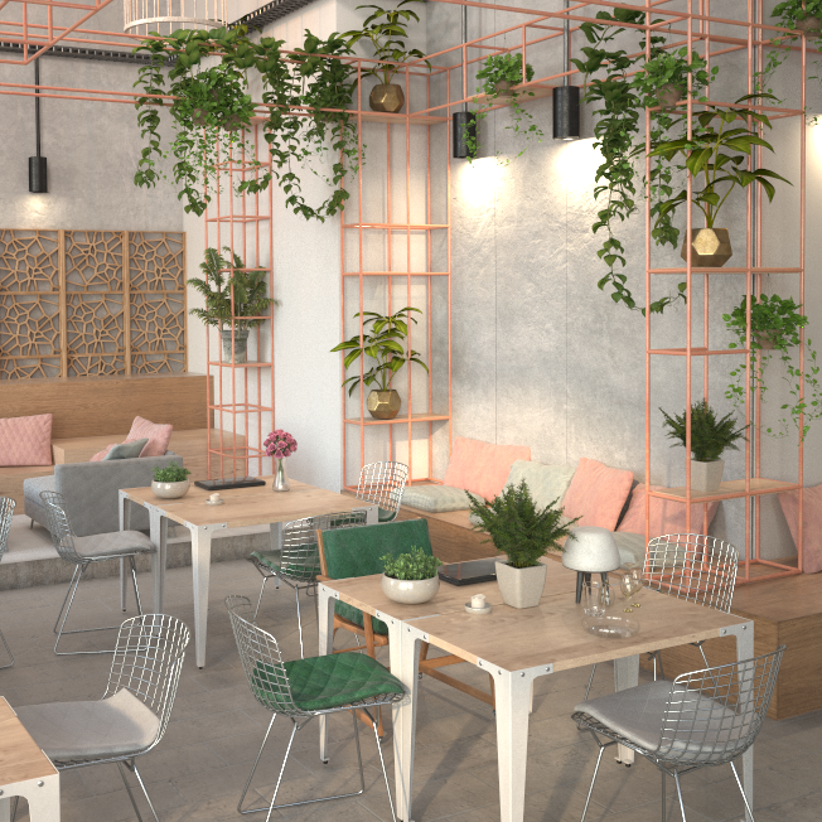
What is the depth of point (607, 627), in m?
4.261
